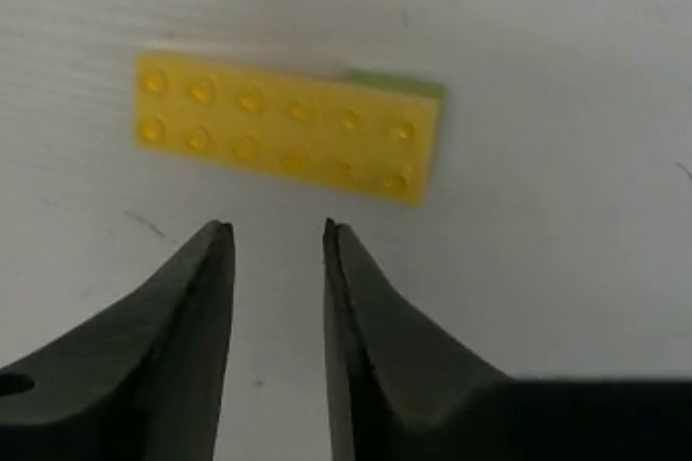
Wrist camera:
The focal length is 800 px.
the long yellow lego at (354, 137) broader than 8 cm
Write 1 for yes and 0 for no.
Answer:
0
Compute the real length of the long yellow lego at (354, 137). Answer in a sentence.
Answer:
The estimated length of the long yellow lego at (354, 137) is 9.4 cm.
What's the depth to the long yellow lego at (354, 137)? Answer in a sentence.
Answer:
Looking through the camera, the long yellow lego at (354, 137) is about 23.5 cm away.
